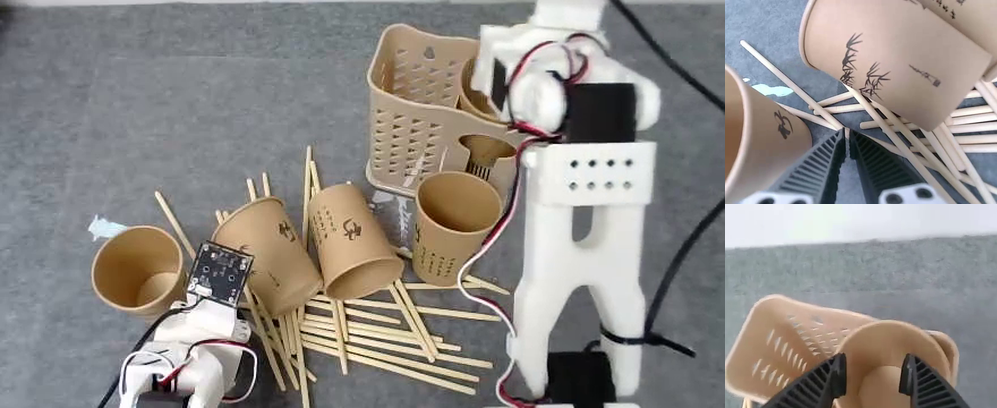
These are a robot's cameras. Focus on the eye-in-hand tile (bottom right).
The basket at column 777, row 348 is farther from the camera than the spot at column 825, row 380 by 13 cm.
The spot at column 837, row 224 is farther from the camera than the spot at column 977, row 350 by 6 cm.
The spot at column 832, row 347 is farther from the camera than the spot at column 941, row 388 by 17 cm.
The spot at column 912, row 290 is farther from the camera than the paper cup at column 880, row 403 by 21 cm.
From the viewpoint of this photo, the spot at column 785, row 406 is 9 cm away.
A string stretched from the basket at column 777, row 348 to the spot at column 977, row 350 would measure 24 cm.
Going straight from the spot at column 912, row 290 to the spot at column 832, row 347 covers 17 cm.
